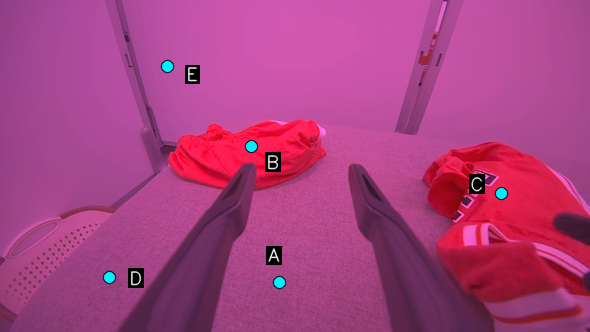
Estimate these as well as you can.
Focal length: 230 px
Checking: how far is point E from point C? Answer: Best guess: 97.4 cm.
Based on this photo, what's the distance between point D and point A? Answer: About 15.9 cm, straight-line.
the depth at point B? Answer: 31.5 cm or so.
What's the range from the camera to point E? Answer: About 80.9 cm.
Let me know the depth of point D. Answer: Roughly 20.0 cm from the viewpoint.
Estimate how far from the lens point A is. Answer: 20.0 cm from the camera.
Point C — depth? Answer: 22.9 cm from the camera.
